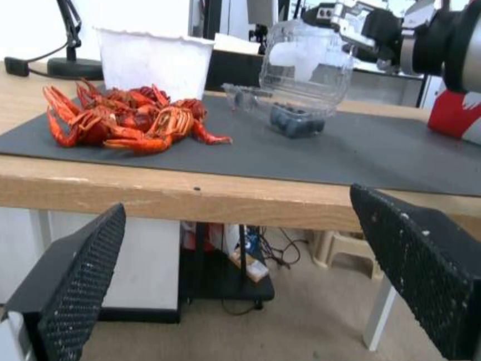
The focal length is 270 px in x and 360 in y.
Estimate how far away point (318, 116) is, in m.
0.392
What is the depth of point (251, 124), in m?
0.442
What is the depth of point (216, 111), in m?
0.498
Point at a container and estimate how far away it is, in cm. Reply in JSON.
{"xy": [138, 58], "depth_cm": 43.9}
